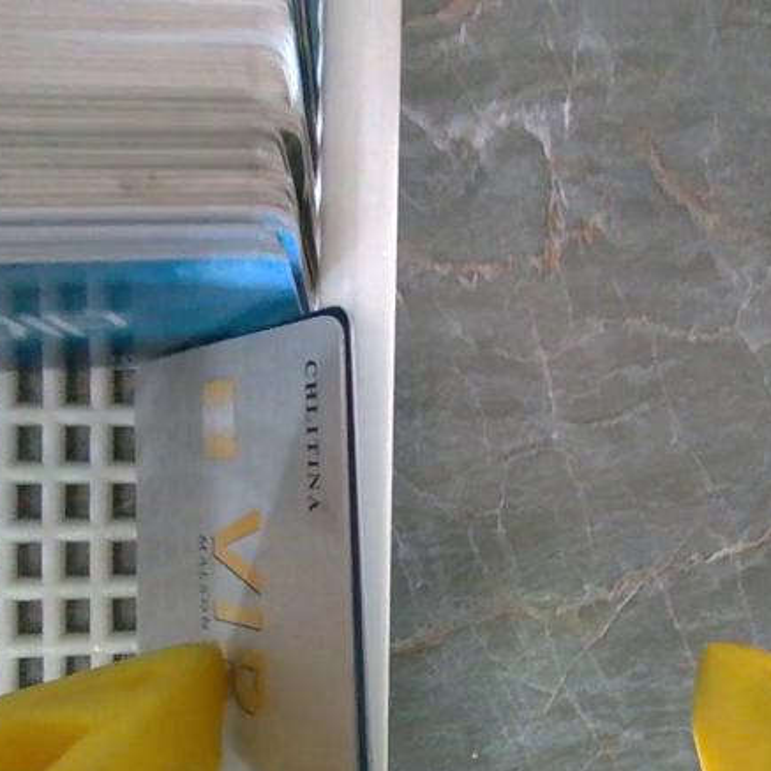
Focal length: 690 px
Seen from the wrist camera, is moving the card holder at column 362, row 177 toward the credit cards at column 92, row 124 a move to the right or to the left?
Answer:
left
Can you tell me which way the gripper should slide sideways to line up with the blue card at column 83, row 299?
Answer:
left
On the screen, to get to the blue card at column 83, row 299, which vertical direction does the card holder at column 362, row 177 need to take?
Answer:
down
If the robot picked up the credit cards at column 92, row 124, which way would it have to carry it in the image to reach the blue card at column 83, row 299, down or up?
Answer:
down
